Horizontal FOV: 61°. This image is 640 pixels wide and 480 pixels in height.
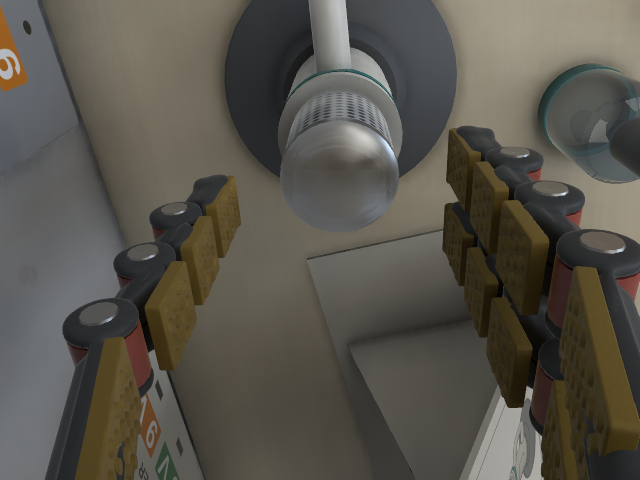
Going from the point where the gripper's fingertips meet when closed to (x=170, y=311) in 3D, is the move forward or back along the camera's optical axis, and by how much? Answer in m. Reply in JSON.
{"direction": "back", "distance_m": 0.050}

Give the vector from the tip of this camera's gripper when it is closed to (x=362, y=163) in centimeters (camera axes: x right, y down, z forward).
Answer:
(0.9, -2.1, 2.3)

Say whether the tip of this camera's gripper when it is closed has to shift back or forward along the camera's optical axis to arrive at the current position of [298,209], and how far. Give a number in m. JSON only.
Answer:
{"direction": "forward", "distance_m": 0.033}

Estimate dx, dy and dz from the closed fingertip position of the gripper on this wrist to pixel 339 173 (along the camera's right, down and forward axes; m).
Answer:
(0.001, -0.017, 0.025)

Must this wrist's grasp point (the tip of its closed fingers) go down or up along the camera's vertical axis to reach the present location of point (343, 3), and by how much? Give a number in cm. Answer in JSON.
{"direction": "up", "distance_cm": 9.5}

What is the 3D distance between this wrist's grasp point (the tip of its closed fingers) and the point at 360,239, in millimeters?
229

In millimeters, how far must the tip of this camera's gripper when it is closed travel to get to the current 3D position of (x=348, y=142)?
34

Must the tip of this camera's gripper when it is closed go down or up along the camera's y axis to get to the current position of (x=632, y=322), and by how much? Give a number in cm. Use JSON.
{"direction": "down", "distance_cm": 1.9}

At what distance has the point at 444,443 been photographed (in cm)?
32.8

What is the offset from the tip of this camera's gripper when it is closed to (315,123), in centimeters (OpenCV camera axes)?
(-0.8, -3.5, 2.3)

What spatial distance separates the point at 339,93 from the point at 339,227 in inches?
2.35

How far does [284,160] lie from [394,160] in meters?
0.039

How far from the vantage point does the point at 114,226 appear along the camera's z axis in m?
0.393

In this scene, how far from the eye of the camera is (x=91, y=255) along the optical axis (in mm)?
356

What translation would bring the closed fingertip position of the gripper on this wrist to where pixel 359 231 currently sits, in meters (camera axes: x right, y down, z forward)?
(0.022, 0.000, 0.225)

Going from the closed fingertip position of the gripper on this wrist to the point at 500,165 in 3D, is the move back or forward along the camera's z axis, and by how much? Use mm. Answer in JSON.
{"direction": "back", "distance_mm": 27}

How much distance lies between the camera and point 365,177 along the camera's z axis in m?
0.194

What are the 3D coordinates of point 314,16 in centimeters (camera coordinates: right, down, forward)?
(-0.2, -9.6, 23.4)

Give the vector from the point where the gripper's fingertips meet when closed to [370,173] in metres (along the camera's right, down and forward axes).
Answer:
(0.012, -0.017, 0.025)

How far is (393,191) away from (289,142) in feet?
0.138
